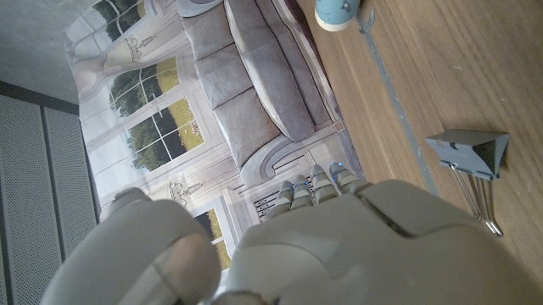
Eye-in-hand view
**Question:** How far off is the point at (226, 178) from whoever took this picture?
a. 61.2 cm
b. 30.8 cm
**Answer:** a

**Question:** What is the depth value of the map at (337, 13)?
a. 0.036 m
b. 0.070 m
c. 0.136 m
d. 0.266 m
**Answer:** d

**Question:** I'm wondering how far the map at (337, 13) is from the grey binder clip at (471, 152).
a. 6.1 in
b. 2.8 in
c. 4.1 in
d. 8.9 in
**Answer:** d

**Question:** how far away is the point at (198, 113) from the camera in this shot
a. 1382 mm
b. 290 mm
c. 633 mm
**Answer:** c

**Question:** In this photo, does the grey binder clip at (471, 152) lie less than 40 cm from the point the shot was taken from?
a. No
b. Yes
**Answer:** b

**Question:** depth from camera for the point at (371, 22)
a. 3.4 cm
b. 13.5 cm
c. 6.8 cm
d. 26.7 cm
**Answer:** d

